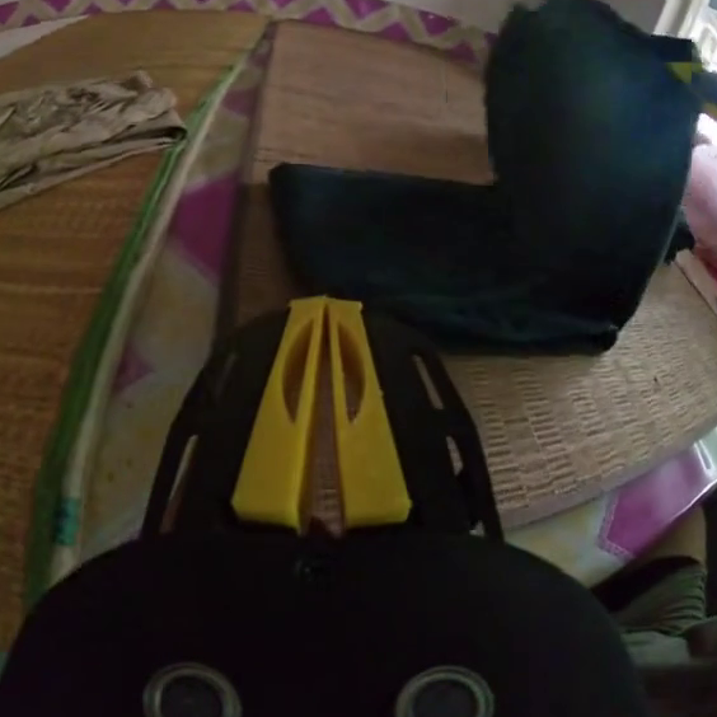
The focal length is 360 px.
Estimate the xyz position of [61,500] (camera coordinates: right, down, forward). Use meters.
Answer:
(-0.201, 0.109, 0.191)

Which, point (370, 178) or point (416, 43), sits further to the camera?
point (416, 43)

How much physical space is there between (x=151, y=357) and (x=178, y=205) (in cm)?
21.4

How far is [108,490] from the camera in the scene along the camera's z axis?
0.221 m

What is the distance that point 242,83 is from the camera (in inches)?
24.11

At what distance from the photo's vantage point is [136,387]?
266 mm

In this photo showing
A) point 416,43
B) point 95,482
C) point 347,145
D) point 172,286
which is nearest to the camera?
point 95,482

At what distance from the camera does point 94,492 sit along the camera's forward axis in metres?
0.215

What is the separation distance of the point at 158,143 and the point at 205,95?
0.232 meters

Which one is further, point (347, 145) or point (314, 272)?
point (347, 145)

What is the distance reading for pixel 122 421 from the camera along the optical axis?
0.817ft

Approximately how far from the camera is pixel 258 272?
342mm

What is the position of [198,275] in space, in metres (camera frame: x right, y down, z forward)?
(-0.163, -0.081, 0.339)

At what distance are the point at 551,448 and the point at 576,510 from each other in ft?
0.219

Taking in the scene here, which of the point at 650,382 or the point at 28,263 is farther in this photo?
the point at 650,382

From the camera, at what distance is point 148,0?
37.42 inches

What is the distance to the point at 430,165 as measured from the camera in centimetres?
54.9

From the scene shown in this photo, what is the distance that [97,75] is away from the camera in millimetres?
497

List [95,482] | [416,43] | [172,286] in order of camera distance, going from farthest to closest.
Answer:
[416,43], [172,286], [95,482]

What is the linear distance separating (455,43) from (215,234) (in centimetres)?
197.4

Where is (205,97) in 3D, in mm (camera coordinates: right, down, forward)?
(-281, -472, 509)

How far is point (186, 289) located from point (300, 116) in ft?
1.427

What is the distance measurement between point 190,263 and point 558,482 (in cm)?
42.3
